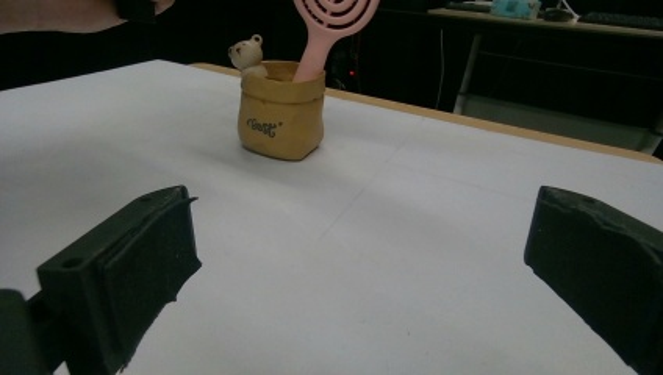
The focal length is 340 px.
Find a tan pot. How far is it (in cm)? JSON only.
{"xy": [279, 121], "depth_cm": 30.2}
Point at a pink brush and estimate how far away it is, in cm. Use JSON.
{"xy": [335, 17], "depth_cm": 27.6}
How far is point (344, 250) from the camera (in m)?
0.225
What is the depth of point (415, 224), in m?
0.253
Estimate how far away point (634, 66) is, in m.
1.267
